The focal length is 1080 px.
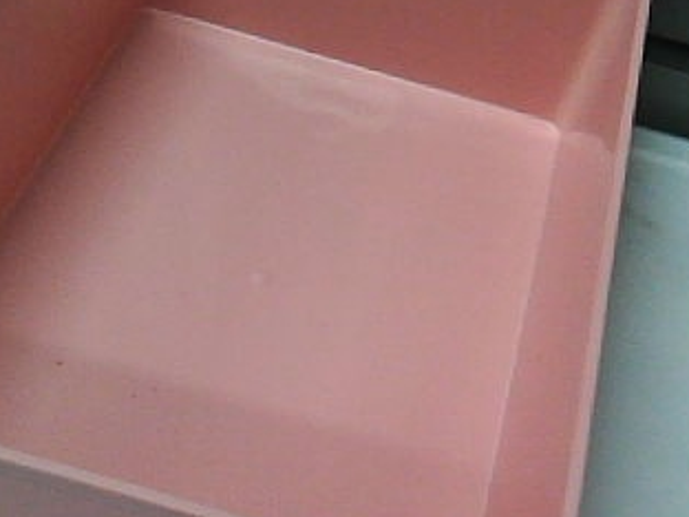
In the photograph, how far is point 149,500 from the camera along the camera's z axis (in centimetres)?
26.7

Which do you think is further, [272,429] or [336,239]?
[336,239]

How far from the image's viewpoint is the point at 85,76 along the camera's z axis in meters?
0.500

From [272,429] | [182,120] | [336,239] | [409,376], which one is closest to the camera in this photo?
[272,429]

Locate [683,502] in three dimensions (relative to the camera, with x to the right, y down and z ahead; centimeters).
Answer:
(13.0, 9.4, 41.2)

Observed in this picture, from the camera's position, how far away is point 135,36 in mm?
536

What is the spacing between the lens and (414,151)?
20.28 inches

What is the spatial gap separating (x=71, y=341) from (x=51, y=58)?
12.5cm

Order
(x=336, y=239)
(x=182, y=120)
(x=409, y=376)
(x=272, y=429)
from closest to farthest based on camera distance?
(x=272, y=429), (x=409, y=376), (x=336, y=239), (x=182, y=120)

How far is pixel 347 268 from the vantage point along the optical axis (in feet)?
1.512

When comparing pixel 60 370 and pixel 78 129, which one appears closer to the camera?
pixel 60 370

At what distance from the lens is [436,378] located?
429mm

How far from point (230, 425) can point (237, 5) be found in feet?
0.760

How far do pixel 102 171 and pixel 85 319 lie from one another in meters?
0.081

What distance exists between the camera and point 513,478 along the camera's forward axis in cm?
36.2

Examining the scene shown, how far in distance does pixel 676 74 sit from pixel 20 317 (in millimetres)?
327

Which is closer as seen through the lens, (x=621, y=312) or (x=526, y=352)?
(x=526, y=352)

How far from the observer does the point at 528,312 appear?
451 mm

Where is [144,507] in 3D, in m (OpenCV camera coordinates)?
(-0.050, 0.062, 0.271)

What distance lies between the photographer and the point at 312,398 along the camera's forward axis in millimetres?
414

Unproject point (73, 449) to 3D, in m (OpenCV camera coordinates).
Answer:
(-0.096, 0.068, 0.383)

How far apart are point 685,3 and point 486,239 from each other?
0.140 metres

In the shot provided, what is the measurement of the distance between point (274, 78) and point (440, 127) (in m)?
0.083
